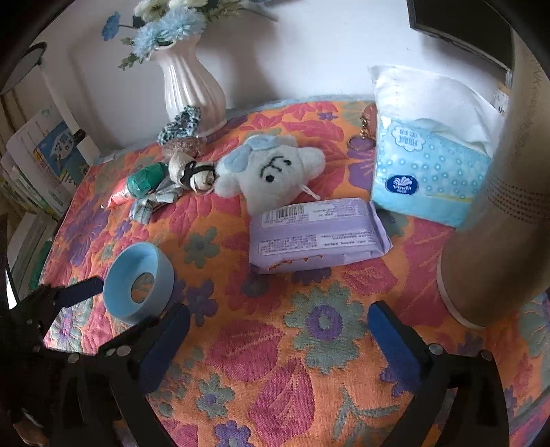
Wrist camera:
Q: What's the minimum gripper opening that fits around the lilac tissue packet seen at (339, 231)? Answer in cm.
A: 4.1 cm wide.
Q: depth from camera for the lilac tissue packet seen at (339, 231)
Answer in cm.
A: That's 11.7 cm.
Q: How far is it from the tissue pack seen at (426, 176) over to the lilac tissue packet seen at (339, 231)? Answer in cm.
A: Straight line: 6.6 cm.
